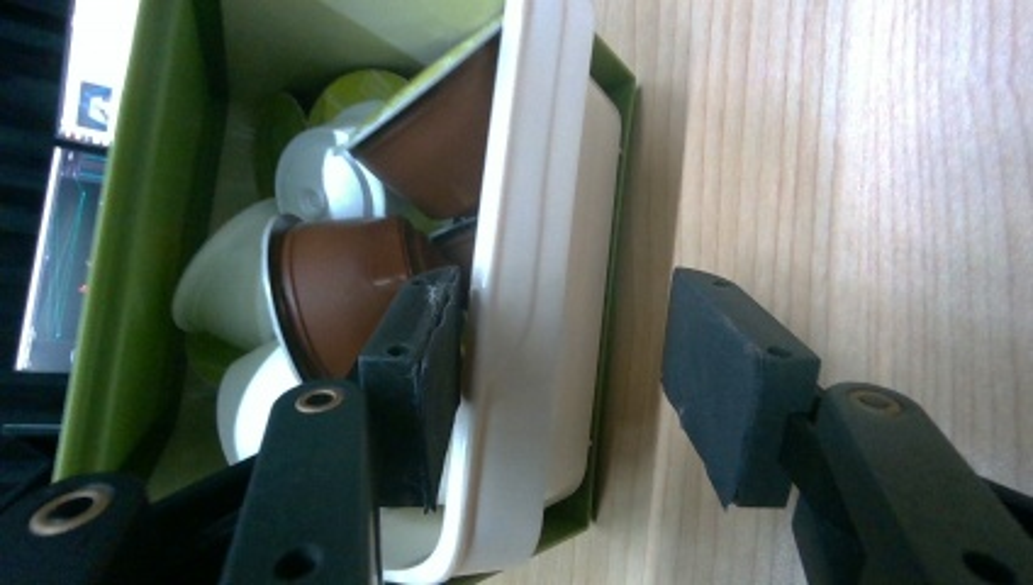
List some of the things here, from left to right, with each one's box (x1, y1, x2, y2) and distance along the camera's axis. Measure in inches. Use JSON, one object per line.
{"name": "computer monitor", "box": [15, 0, 139, 373], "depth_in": 55.2}
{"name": "green box", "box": [56, 0, 636, 548], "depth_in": 5.0}
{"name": "brown coffee capsule", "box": [268, 217, 443, 380], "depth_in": 4.4}
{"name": "brown coffee capsule", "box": [353, 37, 499, 219], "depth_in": 4.7}
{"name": "white plastic tray", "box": [383, 0, 619, 583], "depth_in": 4.2}

